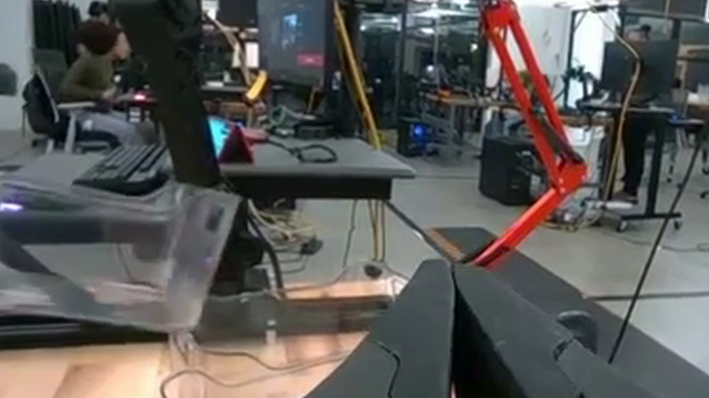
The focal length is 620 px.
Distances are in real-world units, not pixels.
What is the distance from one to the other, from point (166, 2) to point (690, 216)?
505.7 centimetres

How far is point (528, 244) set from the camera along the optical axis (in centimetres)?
383.1

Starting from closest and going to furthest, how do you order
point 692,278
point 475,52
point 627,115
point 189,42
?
point 189,42
point 692,278
point 627,115
point 475,52

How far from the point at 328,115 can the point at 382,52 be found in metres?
4.281

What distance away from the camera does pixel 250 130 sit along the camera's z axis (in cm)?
146.9

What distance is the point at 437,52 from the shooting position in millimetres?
5654

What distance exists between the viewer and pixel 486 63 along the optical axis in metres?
5.598

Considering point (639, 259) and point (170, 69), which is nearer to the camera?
point (170, 69)

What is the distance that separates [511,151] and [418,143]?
139.3cm

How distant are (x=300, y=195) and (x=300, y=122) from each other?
451 mm

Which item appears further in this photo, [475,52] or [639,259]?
[475,52]

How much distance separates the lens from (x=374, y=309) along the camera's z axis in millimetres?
827

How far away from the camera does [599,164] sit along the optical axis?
4.330m

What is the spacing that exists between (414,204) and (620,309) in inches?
67.42

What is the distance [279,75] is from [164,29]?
0.696 metres

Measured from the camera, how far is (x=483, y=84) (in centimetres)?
565.8

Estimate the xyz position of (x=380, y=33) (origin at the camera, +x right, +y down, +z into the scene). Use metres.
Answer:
(0.242, -1.515, 5.606)

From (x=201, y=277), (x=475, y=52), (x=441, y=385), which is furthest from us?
(x=475, y=52)

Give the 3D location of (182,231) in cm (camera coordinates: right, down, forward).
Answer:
(-19.4, 3.6, 71.7)

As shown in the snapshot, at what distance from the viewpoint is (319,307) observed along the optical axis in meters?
0.812

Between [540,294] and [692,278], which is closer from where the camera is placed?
[540,294]

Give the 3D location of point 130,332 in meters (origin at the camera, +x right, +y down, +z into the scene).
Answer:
(-0.260, 0.155, 0.747)

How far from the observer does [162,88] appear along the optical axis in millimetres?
664
